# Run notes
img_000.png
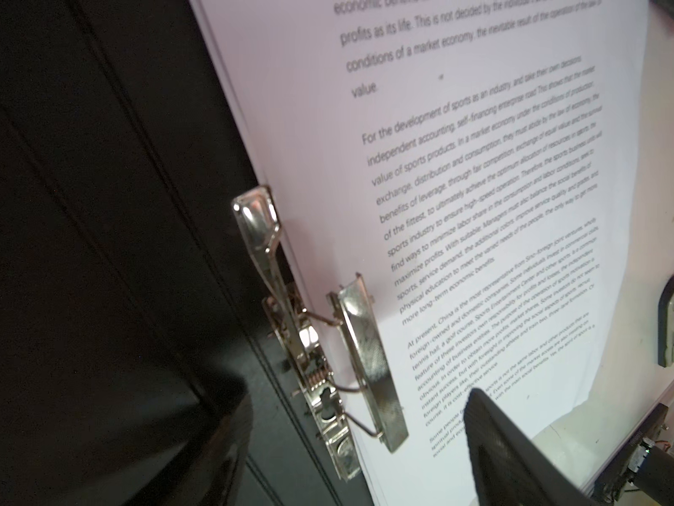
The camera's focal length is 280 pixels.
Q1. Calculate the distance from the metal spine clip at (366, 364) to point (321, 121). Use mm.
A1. ~73 millimeters.

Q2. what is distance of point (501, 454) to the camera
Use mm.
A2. ~71 millimeters.

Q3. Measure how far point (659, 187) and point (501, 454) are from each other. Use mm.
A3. ~275 millimeters.

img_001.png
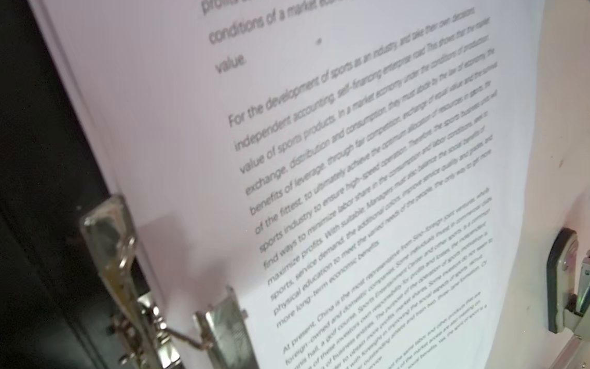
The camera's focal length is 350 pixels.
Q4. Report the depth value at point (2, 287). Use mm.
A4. ~62 millimeters.

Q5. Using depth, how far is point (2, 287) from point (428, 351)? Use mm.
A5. ~222 millimeters.

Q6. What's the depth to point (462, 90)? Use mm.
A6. ~173 millimeters.

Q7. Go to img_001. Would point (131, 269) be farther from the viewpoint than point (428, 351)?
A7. No.

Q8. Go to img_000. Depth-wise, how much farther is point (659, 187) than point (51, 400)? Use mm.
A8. ~137 millimeters.

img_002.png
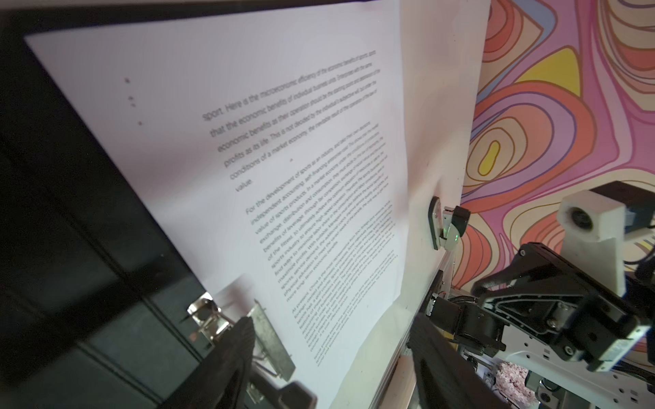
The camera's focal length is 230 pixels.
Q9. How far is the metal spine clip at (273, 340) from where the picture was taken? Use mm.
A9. ~153 millimeters.

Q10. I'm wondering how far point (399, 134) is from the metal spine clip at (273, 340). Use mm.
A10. ~206 millimeters.

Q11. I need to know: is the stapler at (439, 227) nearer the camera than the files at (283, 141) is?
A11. No.

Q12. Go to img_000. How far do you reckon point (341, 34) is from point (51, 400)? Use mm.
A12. ~117 millimeters.

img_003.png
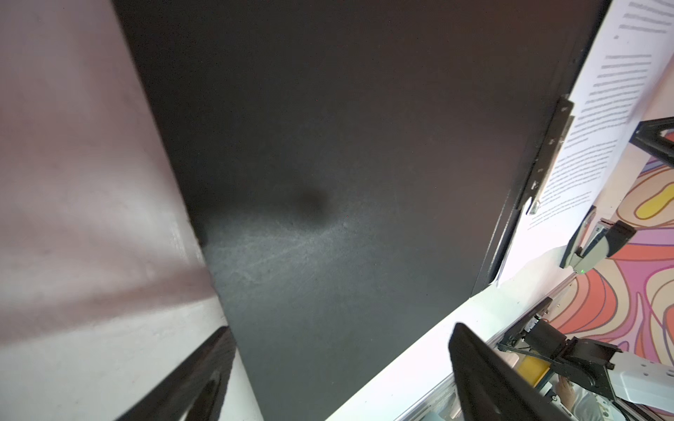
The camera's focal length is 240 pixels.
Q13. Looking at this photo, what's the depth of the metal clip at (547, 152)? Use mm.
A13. ~204 millimeters.

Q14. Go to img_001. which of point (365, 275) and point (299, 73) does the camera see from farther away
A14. Point (365, 275).

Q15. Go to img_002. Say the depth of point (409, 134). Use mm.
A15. ~272 millimeters.

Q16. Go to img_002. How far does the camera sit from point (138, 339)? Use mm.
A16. ~92 millimeters.

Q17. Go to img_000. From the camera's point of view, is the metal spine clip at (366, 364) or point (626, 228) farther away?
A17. Point (626, 228).

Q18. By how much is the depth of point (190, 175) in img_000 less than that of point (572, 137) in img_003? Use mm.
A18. 151 millimeters.

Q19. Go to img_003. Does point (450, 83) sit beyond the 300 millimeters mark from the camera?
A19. No.

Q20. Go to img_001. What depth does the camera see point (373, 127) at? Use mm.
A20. ~137 millimeters.

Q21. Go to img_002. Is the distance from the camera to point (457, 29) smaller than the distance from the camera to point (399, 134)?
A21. No.

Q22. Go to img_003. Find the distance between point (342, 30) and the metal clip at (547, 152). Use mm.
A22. ~218 millimeters.

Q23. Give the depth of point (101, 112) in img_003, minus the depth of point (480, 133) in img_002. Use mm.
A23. -555 millimeters.

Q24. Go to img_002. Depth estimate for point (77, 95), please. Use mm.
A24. ~66 millimeters.

